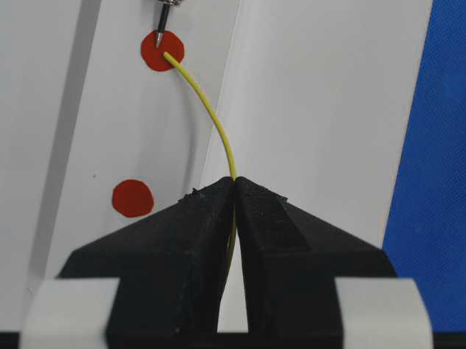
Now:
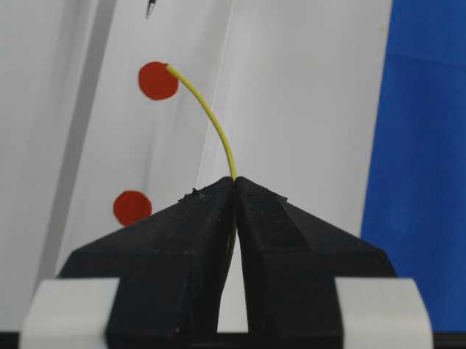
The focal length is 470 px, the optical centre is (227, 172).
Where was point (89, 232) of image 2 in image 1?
[114, 76]
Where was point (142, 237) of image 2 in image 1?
on the gripper
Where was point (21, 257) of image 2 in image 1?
[38, 111]
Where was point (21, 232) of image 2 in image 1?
[38, 83]
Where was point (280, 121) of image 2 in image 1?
out of view
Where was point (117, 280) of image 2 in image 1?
on the gripper
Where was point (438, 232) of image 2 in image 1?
out of view
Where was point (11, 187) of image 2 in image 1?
[26, 33]
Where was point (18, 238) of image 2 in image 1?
[34, 90]
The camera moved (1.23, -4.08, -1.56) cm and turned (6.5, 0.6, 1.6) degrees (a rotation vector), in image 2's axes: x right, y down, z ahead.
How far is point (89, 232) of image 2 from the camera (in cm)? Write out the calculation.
Same point in image 1: (114, 76)
Lens distortion: small
Corrected for the turn = (114, 76) rotated by (-6.5, -0.6, -1.6) degrees = (109, 134)
Shift in y = 134 - 232 = -98 px
Pixels from centre = 134 - 172 = -38 px
Depth = (focal length * move down - pixels from centre * move ahead) / shift = (470 * (-4.08) - (-38) * (-1.56)) / (-98) = (-1917.6 - 59.28) / (-98) = -1976.88 / (-98) = 20.2 cm
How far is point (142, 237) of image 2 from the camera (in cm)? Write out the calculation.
Same point in image 1: it moves with the camera, so can't triangulate
Depth by eye ~ 8.6 cm
